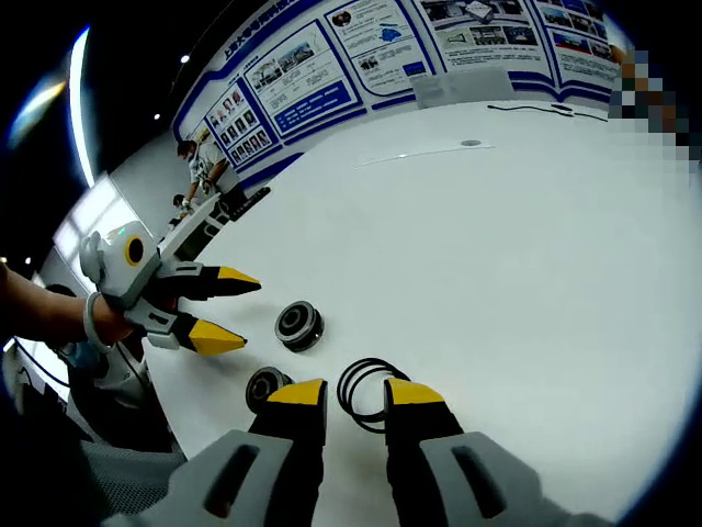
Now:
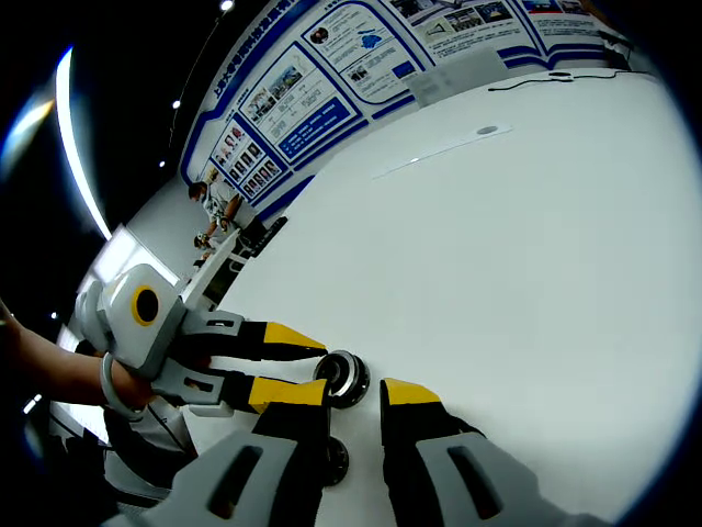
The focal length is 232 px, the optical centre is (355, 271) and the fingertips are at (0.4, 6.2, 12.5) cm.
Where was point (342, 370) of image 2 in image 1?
[301, 318]
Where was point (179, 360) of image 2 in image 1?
[149, 300]
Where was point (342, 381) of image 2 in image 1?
[298, 327]
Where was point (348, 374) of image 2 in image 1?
[305, 322]
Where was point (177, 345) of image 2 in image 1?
[150, 287]
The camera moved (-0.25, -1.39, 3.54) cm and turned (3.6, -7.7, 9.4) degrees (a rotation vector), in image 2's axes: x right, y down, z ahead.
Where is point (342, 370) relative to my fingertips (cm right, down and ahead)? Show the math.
Same point in image 1: (301, 318)
Lens distortion: too large to triangulate
Estimated depth: about 15.0 cm
Right of the camera: about -0.9 cm
Down from the camera: about 6.9 cm
Offset = (right, down, depth) - fingertips = (-0.9, 6.9, 15.0) - (0.4, 6.2, 12.5) = (-1.3, 0.7, 2.5) cm
Is that point where the fingertips would close? no
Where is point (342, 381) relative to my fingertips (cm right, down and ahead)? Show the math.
Same point in image 1: (298, 327)
Lens distortion: too large to triangulate
Estimated depth: about 14.3 cm
Right of the camera: about -0.8 cm
Down from the camera: about 7.4 cm
Offset = (right, down, depth) - fingertips = (-0.8, 7.4, 14.3) - (0.4, 6.2, 12.5) = (-1.2, 1.2, 1.8) cm
Is that point where the fingertips would close? no
